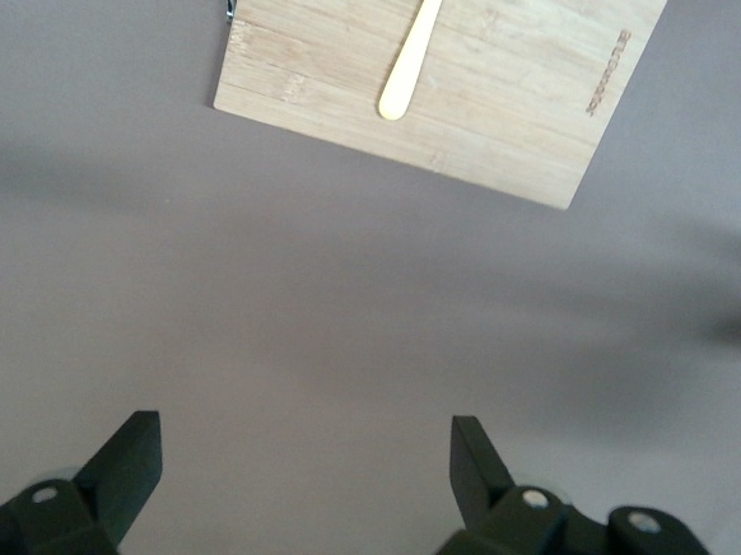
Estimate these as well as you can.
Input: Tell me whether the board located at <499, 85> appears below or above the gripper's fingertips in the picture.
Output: Above
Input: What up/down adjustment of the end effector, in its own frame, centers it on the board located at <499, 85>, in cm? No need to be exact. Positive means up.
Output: 18
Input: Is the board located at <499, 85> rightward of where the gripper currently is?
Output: Yes
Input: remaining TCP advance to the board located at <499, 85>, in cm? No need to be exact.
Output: 25
